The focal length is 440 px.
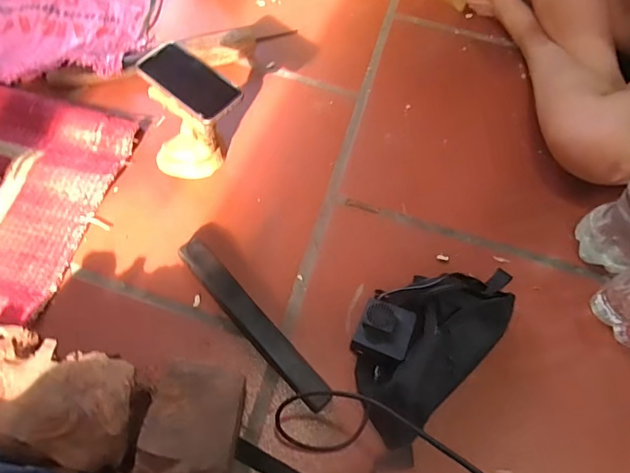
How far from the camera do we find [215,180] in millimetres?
735

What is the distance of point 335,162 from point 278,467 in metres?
0.486

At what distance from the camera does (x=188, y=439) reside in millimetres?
475

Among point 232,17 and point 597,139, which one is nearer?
point 597,139

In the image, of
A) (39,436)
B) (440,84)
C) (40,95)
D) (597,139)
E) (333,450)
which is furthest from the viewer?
(440,84)

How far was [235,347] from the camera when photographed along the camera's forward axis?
61.8 cm

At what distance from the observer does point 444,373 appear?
1.871ft

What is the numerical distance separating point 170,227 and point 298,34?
50.1cm

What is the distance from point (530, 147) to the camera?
82.1cm

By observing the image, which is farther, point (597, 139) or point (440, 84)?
point (440, 84)

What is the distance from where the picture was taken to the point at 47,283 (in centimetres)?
61.9

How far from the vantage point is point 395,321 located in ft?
2.015

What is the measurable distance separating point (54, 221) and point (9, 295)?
128 mm

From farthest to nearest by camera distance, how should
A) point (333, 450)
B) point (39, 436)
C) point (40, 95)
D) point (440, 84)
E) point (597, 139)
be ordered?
point (440, 84) → point (40, 95) → point (597, 139) → point (333, 450) → point (39, 436)

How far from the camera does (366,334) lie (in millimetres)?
608

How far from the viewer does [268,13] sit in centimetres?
93.1

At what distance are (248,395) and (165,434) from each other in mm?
139

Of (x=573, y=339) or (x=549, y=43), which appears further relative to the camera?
(x=549, y=43)

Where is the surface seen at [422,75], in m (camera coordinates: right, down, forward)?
(0.210, -0.317, 0.890)

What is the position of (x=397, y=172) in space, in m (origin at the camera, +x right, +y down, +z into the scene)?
(0.150, -0.116, 0.820)

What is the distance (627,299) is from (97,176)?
81.3cm

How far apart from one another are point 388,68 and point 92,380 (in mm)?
759

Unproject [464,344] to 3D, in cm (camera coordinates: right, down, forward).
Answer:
(19.3, 14.1, 59.3)
